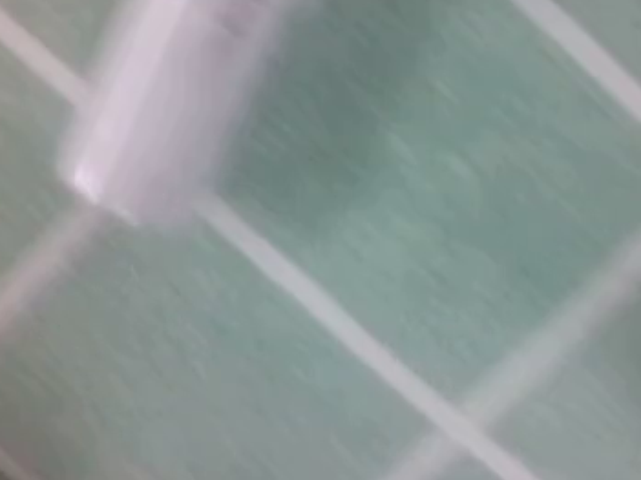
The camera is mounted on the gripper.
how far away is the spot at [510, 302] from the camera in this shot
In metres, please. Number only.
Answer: 0.127
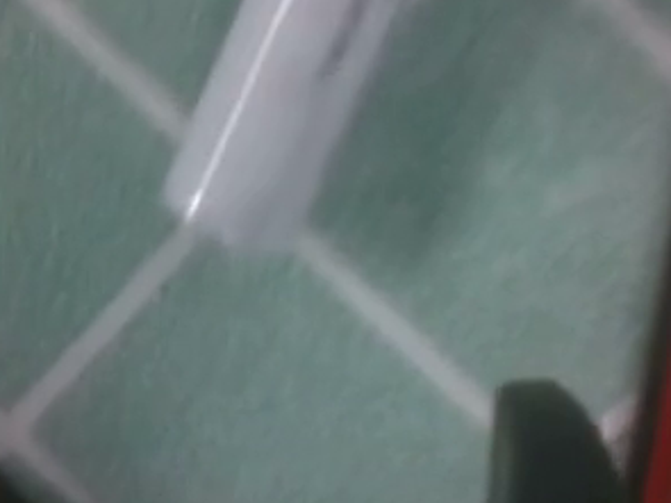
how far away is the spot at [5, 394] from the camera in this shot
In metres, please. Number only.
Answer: 0.157
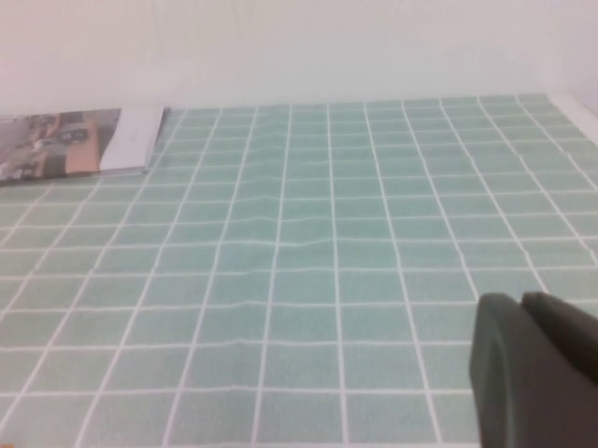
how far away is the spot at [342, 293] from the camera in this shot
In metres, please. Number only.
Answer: 0.413
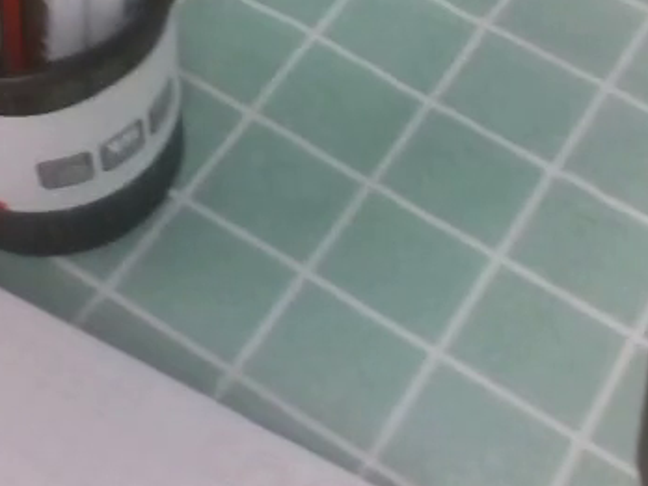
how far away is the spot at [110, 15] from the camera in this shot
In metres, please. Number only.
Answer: 0.288
